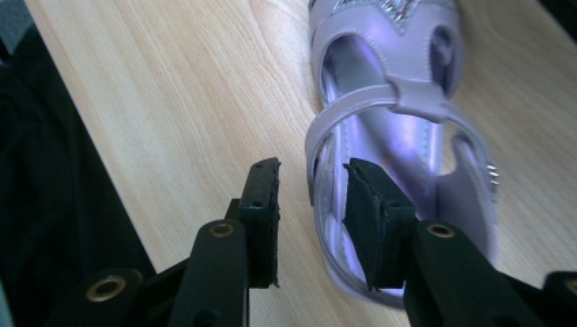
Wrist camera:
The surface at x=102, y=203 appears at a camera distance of 21.5 cm.
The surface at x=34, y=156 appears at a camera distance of 22.9 cm.
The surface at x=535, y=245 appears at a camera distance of 14.5 cm.
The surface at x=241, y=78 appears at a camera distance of 17.7 cm.
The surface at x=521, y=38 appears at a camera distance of 15.7 cm.
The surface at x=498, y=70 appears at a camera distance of 15.7 cm.
